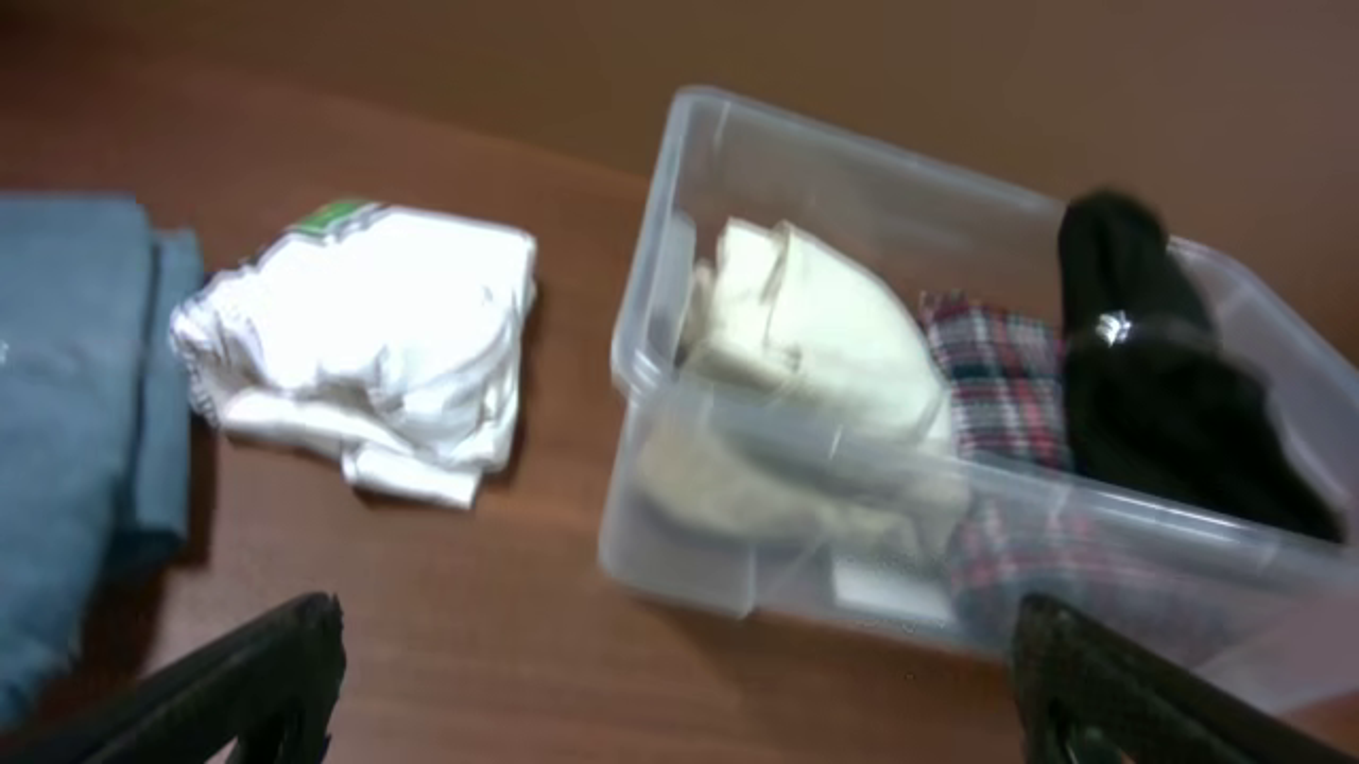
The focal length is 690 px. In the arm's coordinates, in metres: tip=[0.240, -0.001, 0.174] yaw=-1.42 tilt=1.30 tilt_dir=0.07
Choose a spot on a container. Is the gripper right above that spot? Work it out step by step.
Container: at (648, 300)
Spot straight below the gripper: below the picture
Offset right in the picture ≈ 0.002 m
Offset up in the picture ≈ 0.147 m
Picture right, in the arm's axes = (cos(yaw), sin(yaw)) = (cos(-1.42), sin(-1.42)) = (0.150, -0.989)
Picture up, in the arm's axes = (-sin(yaw), cos(yaw)) = (0.989, 0.150)
Move = offset right × picture right + offset up × picture up = 0.002 × (0.150, -0.989) + 0.147 × (0.989, 0.150) = (0.146, 0.020) m
Target = tip + move = (0.240, -0.001) + (0.146, 0.020) = (0.386, 0.019) m
Distance to move = √(0.146² + 0.020²) = 0.147 m
Lined up (within 0.02 m)? 0.147 ≥ 0.02, so no
